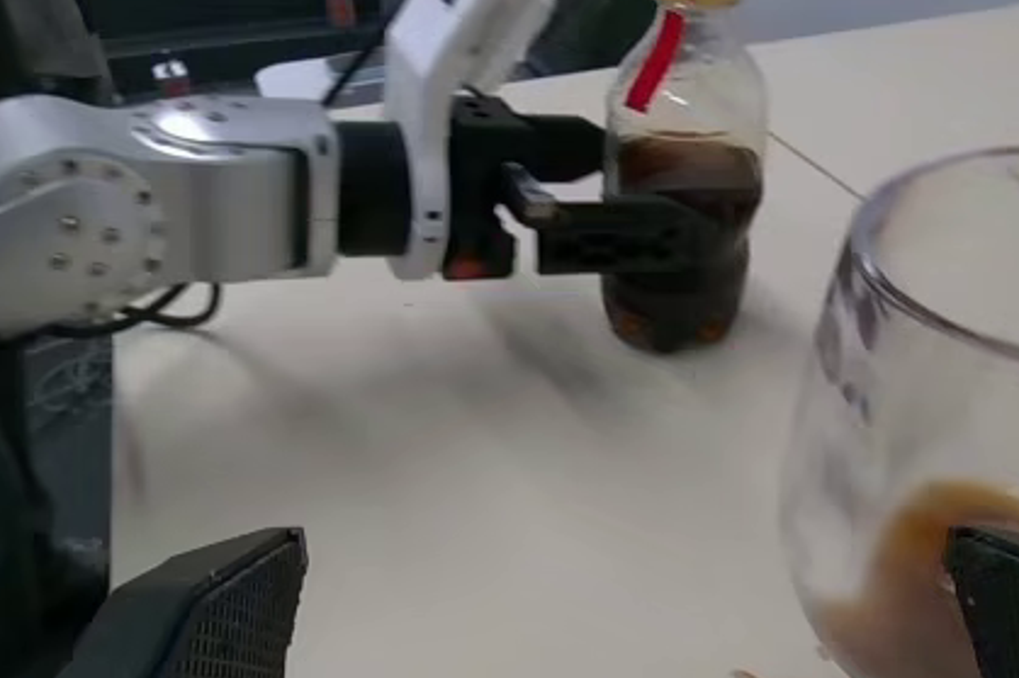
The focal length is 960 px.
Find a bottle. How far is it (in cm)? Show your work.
Location: (689, 100)
Edge pixels: (609, 141), (765, 148)
Size in pixels = √((765 - 609)² + (148 - 141)²) = 156 px
Real size ≈ 6.1 cm
Distance from the camera = focal length × real size / size in pixels = 960 × 6.1 / 156 = 37.5 cm
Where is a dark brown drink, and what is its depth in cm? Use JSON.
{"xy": [677, 309], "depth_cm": 38.8}
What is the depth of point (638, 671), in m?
0.277
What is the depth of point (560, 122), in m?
0.365
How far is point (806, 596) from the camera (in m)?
0.172
